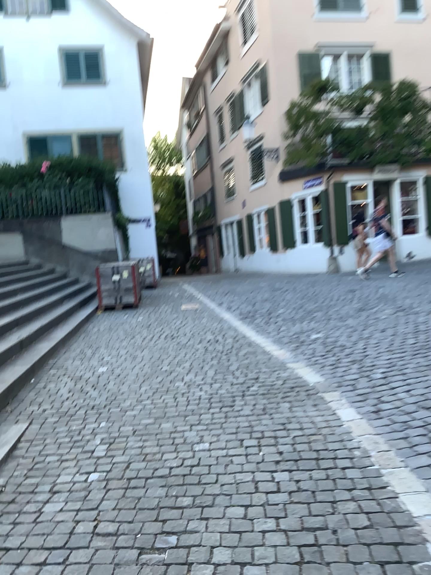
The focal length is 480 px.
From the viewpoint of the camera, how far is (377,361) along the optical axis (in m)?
4.40

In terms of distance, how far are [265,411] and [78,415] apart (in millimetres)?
1418

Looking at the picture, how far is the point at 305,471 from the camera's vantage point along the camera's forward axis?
8.52 feet

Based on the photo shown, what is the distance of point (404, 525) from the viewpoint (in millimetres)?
2074

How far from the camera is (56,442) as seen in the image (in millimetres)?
3203

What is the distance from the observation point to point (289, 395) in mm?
3818

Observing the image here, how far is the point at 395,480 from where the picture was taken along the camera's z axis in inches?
96.3

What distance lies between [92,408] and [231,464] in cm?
151

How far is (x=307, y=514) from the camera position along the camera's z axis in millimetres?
2219

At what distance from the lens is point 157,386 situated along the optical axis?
14.0 feet

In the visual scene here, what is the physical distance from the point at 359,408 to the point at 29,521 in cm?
224

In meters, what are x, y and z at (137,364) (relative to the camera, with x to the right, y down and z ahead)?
(-0.80, 0.86, 4.97)

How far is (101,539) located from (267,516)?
758 mm

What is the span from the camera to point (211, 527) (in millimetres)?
2172

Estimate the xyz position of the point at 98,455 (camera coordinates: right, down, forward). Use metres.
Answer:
(-0.71, 1.08, 2.95)

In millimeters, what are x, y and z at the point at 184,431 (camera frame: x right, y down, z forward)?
(-206, 1014, 3244)
